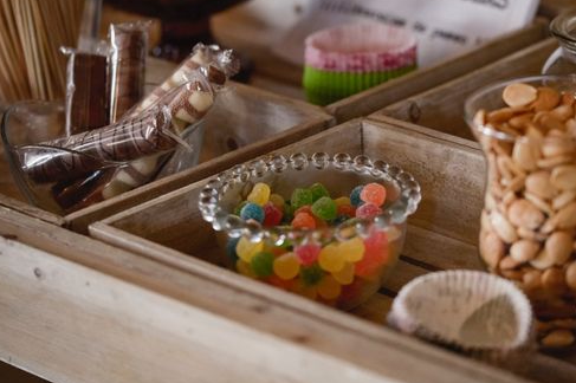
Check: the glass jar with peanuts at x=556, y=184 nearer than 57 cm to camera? No.
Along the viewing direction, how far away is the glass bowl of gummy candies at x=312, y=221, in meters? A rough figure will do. Maybe 0.95 m.
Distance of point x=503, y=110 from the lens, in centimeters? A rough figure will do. 92 cm.
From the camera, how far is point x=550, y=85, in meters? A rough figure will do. Its depth is about 0.96 m.
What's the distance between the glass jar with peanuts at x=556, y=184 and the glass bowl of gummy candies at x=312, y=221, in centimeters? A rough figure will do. approx 15 cm
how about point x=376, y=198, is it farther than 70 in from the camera No.
